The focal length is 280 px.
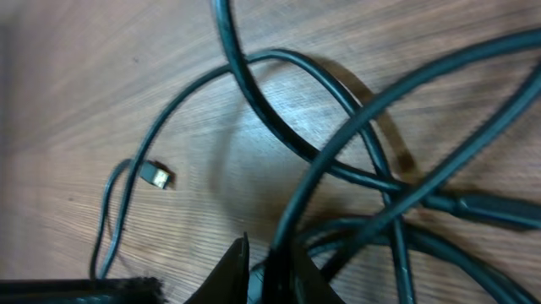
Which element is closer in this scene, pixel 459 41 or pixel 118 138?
pixel 459 41

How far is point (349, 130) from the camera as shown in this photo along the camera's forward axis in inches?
3.80

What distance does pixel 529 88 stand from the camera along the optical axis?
0.085m

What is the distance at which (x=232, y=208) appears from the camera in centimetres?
16.4

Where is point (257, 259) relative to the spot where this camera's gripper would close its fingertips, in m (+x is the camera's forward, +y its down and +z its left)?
(0.057, 0.025, 0.006)

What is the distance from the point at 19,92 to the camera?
494 mm

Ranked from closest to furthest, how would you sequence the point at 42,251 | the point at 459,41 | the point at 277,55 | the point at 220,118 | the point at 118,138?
the point at 459,41, the point at 277,55, the point at 220,118, the point at 118,138, the point at 42,251

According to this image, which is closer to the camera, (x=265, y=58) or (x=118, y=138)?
(x=265, y=58)

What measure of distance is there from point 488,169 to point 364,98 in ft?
0.168

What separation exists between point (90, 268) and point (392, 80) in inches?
12.72

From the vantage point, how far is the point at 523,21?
0.088 m

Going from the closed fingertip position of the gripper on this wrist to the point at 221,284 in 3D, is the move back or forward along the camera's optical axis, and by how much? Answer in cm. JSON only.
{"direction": "back", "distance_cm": 3.3}

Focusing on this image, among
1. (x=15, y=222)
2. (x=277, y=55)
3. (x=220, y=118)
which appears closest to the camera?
(x=277, y=55)

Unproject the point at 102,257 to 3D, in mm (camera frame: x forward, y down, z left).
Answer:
(269, 106, 164)

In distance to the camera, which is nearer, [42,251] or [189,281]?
[189,281]

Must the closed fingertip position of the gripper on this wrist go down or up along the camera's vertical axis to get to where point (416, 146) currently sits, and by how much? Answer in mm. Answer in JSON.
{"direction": "up", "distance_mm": 37}

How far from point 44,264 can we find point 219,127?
0.396 meters

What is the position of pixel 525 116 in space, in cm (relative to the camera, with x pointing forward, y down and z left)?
(8.7, -1.1, -8.3)

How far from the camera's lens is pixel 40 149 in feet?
1.325

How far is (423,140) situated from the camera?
105 millimetres

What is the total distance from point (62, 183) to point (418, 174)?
0.399m

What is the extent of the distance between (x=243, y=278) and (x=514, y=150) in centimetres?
9.5

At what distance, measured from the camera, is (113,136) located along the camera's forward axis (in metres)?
0.261

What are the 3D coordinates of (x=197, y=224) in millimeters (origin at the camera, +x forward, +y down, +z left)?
(183, 49, 47)

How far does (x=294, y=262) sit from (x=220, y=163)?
10.7 cm

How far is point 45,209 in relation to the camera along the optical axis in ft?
1.267

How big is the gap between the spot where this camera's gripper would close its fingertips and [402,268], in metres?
0.051
